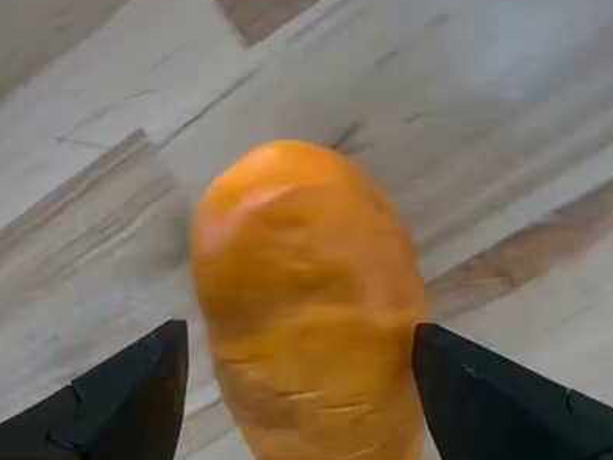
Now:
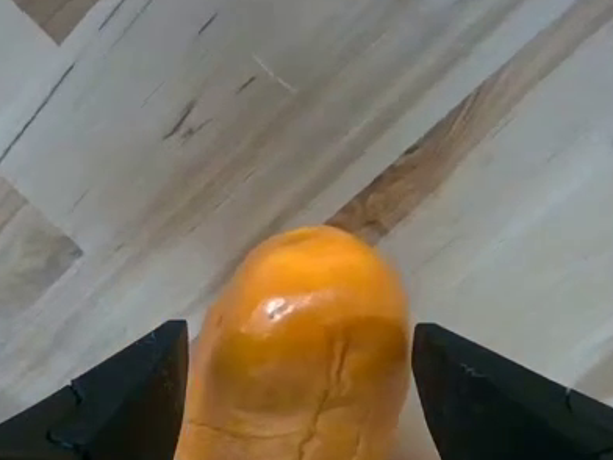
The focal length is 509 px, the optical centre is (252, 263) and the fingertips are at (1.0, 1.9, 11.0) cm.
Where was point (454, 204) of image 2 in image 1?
[593, 273]
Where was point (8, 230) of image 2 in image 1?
[152, 210]
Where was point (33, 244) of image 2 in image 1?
[170, 229]
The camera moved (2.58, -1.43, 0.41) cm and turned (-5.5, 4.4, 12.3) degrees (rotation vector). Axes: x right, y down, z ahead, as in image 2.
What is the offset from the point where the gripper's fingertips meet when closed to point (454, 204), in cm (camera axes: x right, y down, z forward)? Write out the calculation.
Match in image 1: (593, 273)
Lens distortion: small
With the camera's turn undone = (593, 273) rotated by (5.5, -4.4, -12.3) degrees = (532, 159)
Shift in x = 532 − 454 = 78 px
Pixels from centre = 532 − 252 = 280 px
Depth = (focal length × move right − pixels from centre × move ahead) / shift = (509 × 2.58 − 280 × 0.41) / 78 = (1313.22 − 114.8) / 78 = 1198.42 / 78 = 15.4 cm
Right of the camera = (x − centre x) × depth / focal length = (454 − 252) × 15.4 / 509 = 6.1 cm
Down from the camera = (y − centre y) × depth / focal length = (204 − 263) × 15.4 / 509 = -1.8 cm
From the fingertips = (right, down, depth) − fingertips = (6.1, -1.8, 15.4) − (1.0, 1.9, 11.0) = (5.1, -3.7, 4.4) cm
Would the fingertips close on that exact spot? no
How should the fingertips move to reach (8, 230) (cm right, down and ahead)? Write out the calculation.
Match in image 1: (152, 210)
Lens distortion: small
With the camera's turn undone = (152, 210) rotated by (5.5, -4.4, -12.3) degrees = (95, 186)
Shift in x = 95 − 8 = 87 px
Pixels from centre = 95 − 252 = -157 px
Depth = (focal length × move right − pixels from centre × move ahead) / shift = (509 × 2.58 − (-157) × 0.41) / 87 = (1313.22 − (-64.37)) / 87 = 1377.59 / 87 = 15.8 cm
Right of the camera = (x − centre x) × depth / focal length = (8 − 252) × 15.8 / 509 = -7.6 cm
Down from the camera = (y − centre y) × depth / focal length = (230 − 263) × 15.8 / 509 = -1.0 cm
From the fingertips = (right, down, depth) − fingertips = (-7.6, -1.0, 15.8) − (1.0, 1.9, 11.0) = (-8.6, -2.9, 4.8) cm
Would the fingertips close on that exact spot? no
